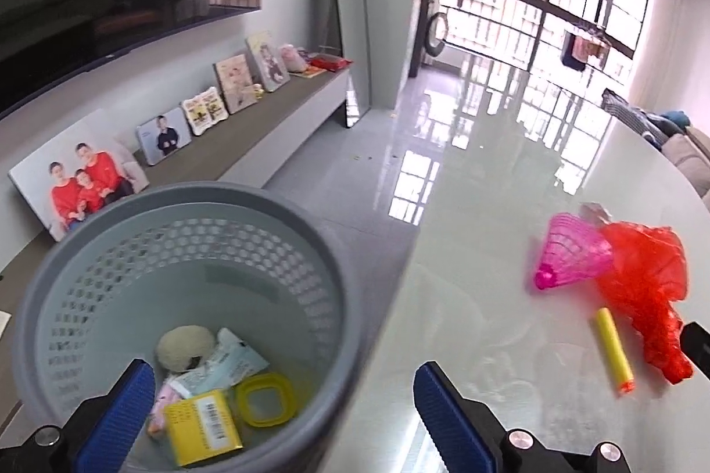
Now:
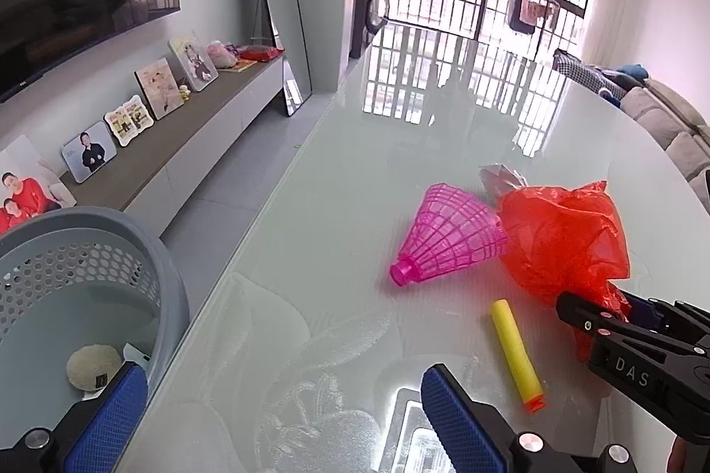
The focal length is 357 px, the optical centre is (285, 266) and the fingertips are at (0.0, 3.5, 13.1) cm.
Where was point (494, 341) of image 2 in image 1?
[598, 338]
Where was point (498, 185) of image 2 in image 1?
[592, 219]
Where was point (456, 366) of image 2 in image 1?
[577, 354]
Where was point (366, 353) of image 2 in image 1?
[524, 338]
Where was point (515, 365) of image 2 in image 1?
[615, 357]
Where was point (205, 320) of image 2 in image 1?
[404, 302]
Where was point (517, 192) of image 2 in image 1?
[611, 225]
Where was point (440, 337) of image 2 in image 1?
[566, 331]
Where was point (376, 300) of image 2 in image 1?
[524, 298]
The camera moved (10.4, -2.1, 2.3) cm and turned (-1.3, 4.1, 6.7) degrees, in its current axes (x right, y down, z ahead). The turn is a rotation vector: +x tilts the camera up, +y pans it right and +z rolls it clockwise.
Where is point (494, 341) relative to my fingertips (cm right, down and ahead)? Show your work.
Match in image 1: (598, 338)
Lens distortion: too large to triangulate
Depth by eye ≈ 18.2 cm
Right of the camera ≈ 12.4 cm
Down from the camera ≈ 4.4 cm
Offset = (right, down, depth) − fingertips = (12.4, 4.4, 18.2) − (0.0, 3.5, 13.1) = (12.4, 0.9, 5.1) cm
If I closed now, would that point be between the fingertips? no
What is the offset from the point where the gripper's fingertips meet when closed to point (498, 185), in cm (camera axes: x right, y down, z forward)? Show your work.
Match in image 1: (592, 219)
Lens distortion: too large to triangulate
Depth by eye ≈ 24.3 cm
Right of the camera ≈ 17.0 cm
Down from the camera ≈ -6.4 cm
Offset = (right, down, depth) − fingertips = (17.0, -6.4, 24.3) − (0.0, 3.5, 13.1) = (17.0, -9.9, 11.2) cm
If I closed now, would that point be between the fingertips? no
